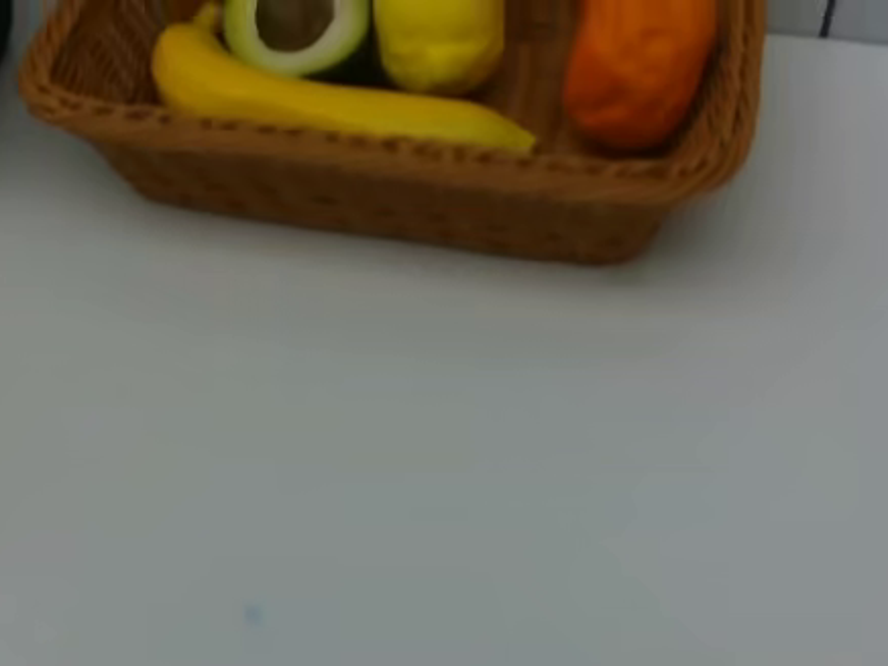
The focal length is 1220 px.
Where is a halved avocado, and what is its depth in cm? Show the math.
Position in the image: (296, 39)
Edges: (225, 38), (369, 38)
Apparent span = 369 − 225 = 144 px
Real span ≈ 6.8 cm
Distance from the camera = focal length × real span / apparent span = 1220 × 6.8 / 144 = 57.6 cm
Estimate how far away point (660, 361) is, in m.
0.492
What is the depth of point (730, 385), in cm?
48.3
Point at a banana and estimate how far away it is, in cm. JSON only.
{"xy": [202, 80], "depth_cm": 53.2}
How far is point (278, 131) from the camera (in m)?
0.479
